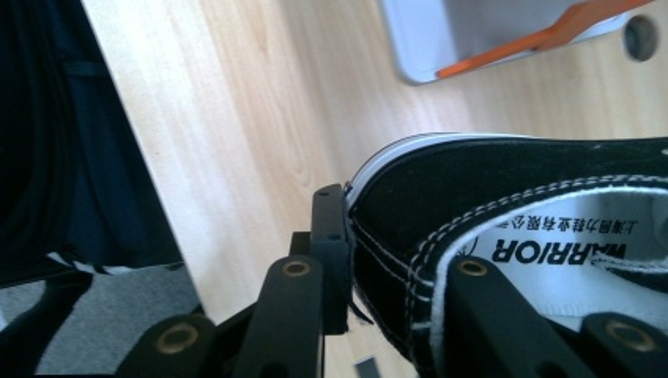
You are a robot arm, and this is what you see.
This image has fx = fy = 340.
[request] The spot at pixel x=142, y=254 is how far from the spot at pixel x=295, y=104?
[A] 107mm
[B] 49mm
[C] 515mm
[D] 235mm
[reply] [D]
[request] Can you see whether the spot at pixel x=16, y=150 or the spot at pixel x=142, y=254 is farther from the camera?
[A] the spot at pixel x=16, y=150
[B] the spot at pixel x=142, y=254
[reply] [B]
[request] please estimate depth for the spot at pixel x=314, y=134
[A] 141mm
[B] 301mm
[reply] [B]
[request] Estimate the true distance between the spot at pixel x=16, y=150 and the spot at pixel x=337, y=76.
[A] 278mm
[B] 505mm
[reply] [A]
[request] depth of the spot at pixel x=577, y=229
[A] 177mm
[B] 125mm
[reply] [B]
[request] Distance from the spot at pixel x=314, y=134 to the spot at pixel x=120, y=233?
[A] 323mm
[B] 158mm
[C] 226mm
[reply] [C]
